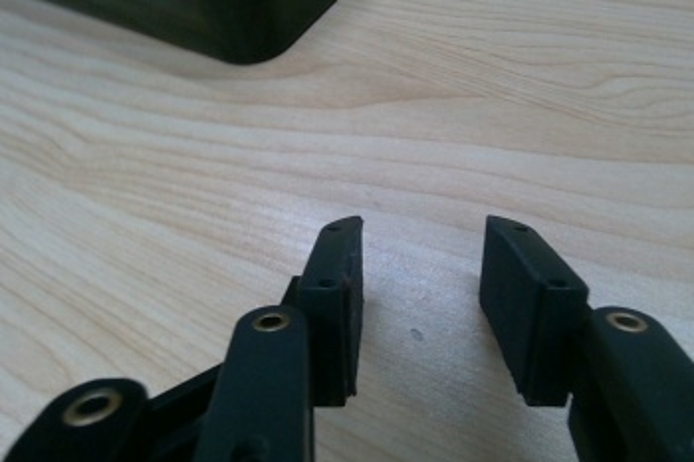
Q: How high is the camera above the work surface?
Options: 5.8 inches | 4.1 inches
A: 4.1 inches
